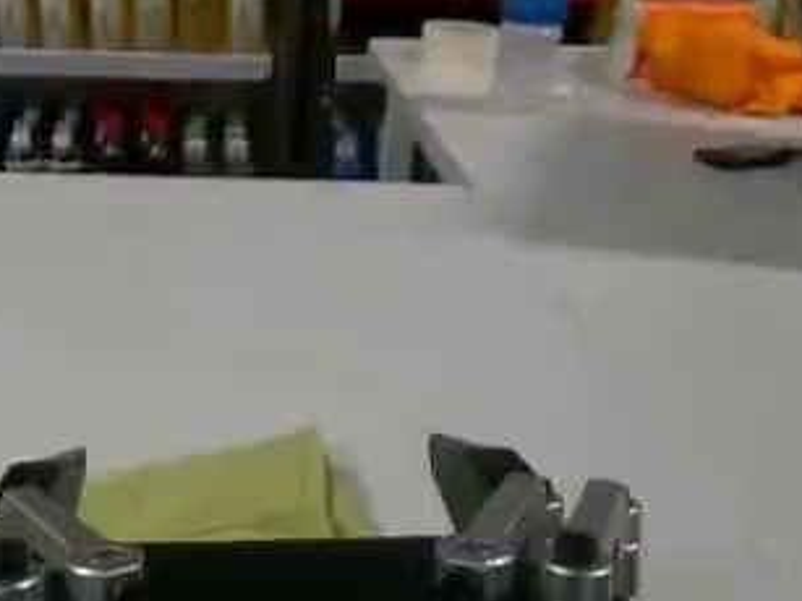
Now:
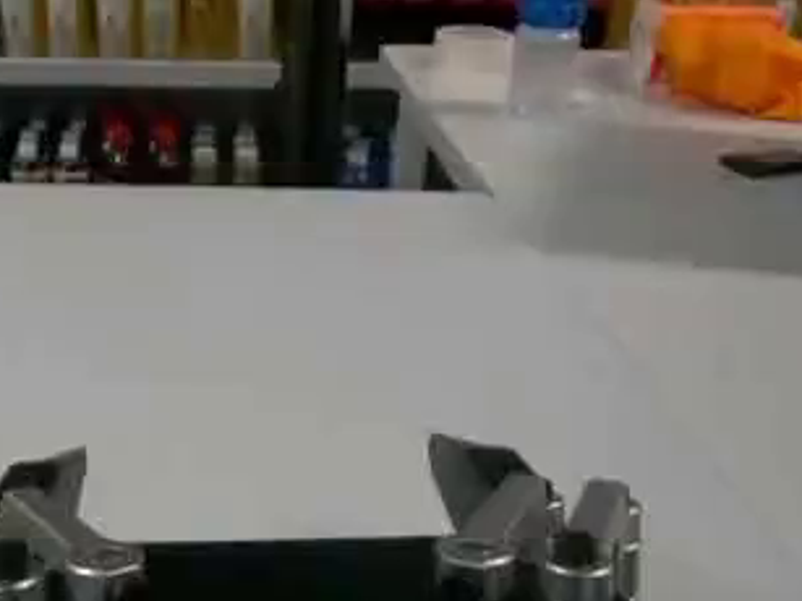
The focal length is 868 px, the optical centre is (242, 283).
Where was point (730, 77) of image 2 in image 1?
[707, 72]
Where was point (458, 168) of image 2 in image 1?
[443, 160]
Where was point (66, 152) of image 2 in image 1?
[59, 143]
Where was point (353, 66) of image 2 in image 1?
[342, 59]
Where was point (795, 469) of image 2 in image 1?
[749, 445]
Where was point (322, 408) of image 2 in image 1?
[305, 389]
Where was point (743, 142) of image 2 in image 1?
[719, 136]
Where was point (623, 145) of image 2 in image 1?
[602, 138]
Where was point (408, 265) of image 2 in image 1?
[390, 254]
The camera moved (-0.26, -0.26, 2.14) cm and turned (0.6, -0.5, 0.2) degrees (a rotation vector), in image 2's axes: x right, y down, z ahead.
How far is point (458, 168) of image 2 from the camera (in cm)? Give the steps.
In image 1: (443, 160)
Lens distortion: small
Corrected for the turn = (443, 160) rotated by (-0.6, 0.5, -0.2) degrees = (450, 168)
Shift in x = 450 - 458 = -8 px, too small to triangulate
Depth ~ 78.5 cm
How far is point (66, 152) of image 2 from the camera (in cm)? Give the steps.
In image 1: (59, 143)
Lens distortion: small
Corrected for the turn = (59, 143) rotated by (-0.6, 0.5, -0.2) degrees = (67, 153)
Shift in x = 67 - 66 = 1 px, too small to triangulate
Depth ~ 139.7 cm
